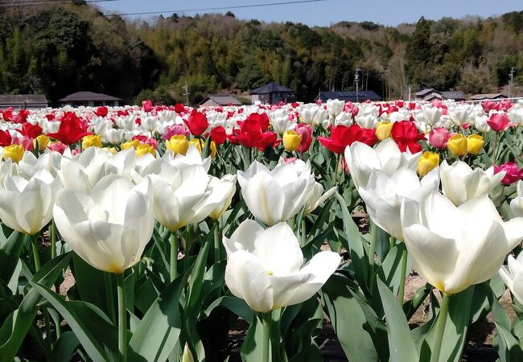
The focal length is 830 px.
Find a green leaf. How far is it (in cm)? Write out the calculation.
Position in the image: (354, 244)
Opposite edges: (337, 192), (365, 285)
Span in the image = √((365 - 337)² + (285 - 192)²) = 97 px
Actual span ≈ 11.2 cm
Distance = focal length × actual span / span in the image = 830 × 11.2 / 97 = 95.8 cm
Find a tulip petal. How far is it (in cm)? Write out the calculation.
Position in the image: (431, 254)
Opposite edges: (411, 226), (446, 291)
Span in the image = √((446 - 411)² + (291 - 226)²) = 74 px
Actual span ≈ 6.1 cm
Distance = focal length × actual span / span in the image = 830 × 6.1 / 74 = 68.4 cm
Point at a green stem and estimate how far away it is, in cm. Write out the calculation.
Position in the image: (372, 253)
Opposite edges: (371, 292), (373, 223)
Span in the image = √((373 - 371)² + (292 - 223)²) = 69 px
Actual span ≈ 8.3 cm
Distance = focal length × actual span / span in the image = 830 × 8.3 / 69 = 99.8 cm
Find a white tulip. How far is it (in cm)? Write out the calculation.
Position in the image: (273, 267)
Opposite edges: (227, 255), (326, 280)
Span in the image = √((326 - 227)² + (280 - 255)²) = 102 px
Actual span ≈ 8.6 cm
Distance = focal length × actual span / span in the image = 830 × 8.6 / 102 = 70.0 cm
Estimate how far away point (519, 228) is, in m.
0.69
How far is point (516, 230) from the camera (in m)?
0.70
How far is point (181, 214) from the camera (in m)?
0.81
